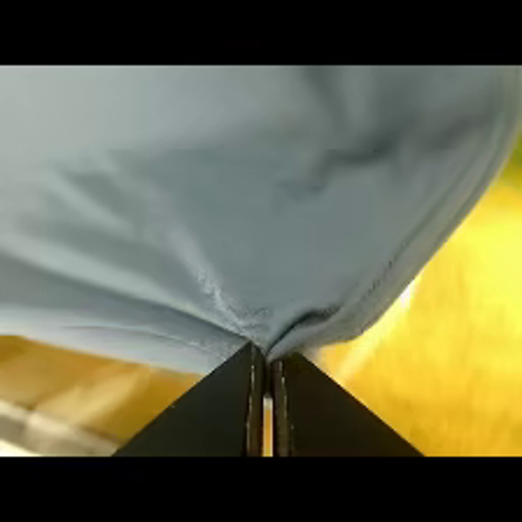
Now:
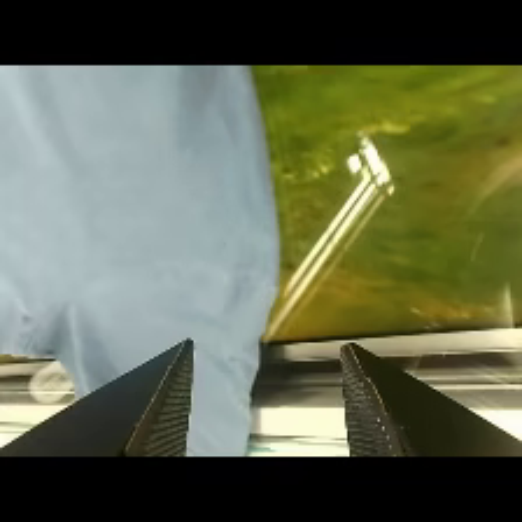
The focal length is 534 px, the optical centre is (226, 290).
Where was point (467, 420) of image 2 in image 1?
on the gripper
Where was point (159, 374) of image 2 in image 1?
on the gripper
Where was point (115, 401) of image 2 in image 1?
on the gripper
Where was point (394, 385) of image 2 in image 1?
on the gripper
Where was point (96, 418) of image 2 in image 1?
on the gripper
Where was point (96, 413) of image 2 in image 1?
on the gripper
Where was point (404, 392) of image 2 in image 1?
on the gripper
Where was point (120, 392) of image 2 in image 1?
on the gripper
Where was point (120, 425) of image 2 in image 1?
on the gripper
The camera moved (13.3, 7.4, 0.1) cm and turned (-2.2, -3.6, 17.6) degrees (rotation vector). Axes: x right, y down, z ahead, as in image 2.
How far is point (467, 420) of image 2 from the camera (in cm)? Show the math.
In image 1: it moves with the camera, so can't triangulate
Estimated depth ≈ 11.6 cm
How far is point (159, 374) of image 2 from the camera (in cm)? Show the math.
In image 1: it moves with the camera, so can't triangulate
Estimated depth ≈ 14.5 cm
